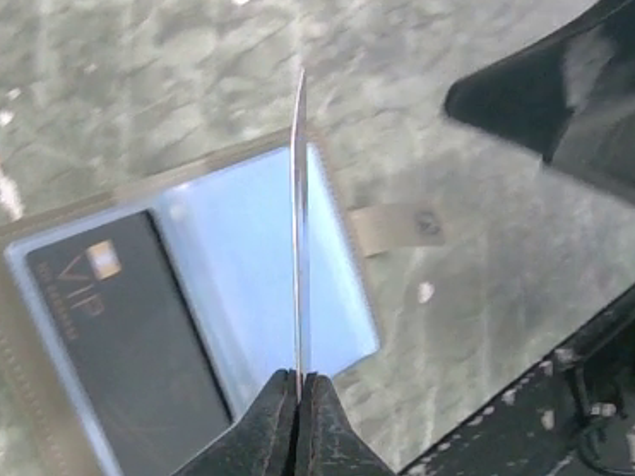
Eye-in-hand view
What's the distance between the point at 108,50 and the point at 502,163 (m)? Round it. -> roughly 0.23 meters
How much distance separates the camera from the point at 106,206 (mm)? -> roughly 227 millimeters
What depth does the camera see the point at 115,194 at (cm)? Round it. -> roughly 24 centimeters
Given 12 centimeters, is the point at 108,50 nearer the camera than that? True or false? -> false
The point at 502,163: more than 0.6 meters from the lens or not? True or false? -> false
